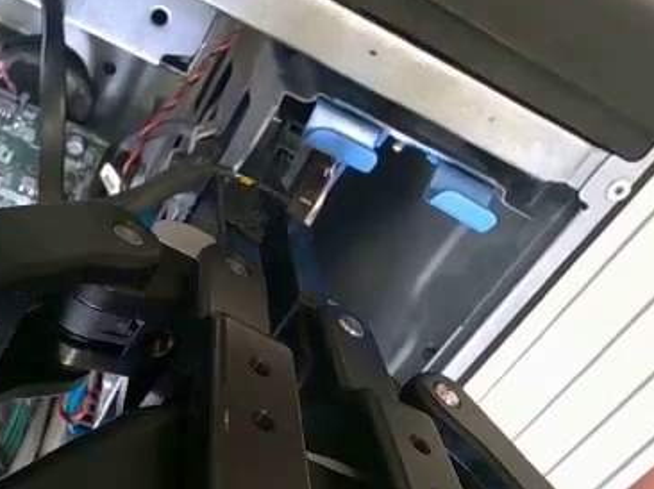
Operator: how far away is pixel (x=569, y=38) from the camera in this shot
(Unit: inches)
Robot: Approximately 5.4 inches.
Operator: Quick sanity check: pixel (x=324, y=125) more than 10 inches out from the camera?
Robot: No.
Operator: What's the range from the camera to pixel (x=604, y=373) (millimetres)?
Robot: Approximately 427 millimetres.
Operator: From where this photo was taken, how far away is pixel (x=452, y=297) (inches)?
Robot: Approximately 7.7 inches.
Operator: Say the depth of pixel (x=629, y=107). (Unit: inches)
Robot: Approximately 5.7 inches.
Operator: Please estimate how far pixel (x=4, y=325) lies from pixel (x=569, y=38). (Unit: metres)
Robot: Approximately 0.110 metres.
